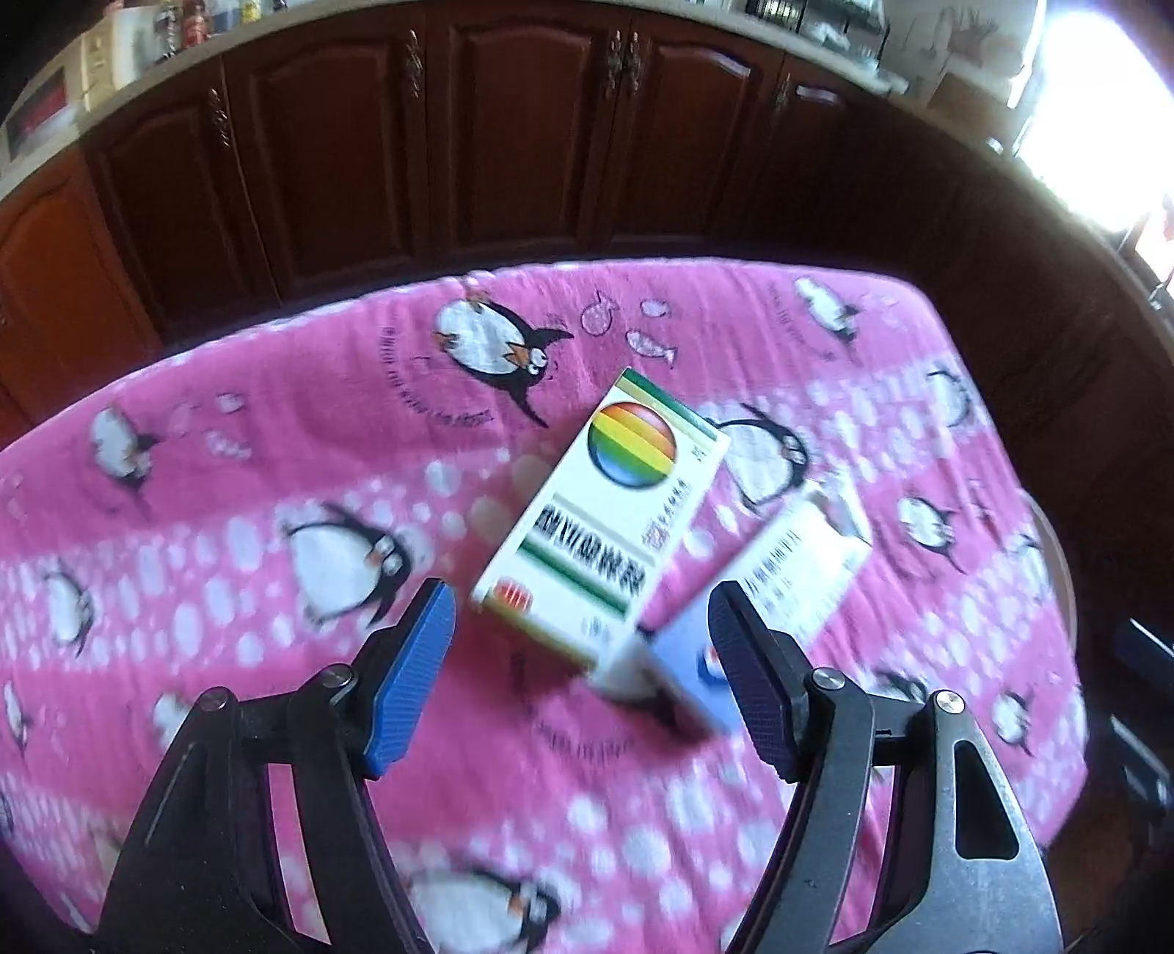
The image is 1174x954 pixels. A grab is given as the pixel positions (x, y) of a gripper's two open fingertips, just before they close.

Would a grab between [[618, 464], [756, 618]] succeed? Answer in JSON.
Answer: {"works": false, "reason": "finger_hits_object"}

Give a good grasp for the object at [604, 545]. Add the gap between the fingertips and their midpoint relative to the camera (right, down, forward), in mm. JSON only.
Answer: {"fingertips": [[529, 487], [688, 578]], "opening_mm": 71, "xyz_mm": [11, 20, 172]}

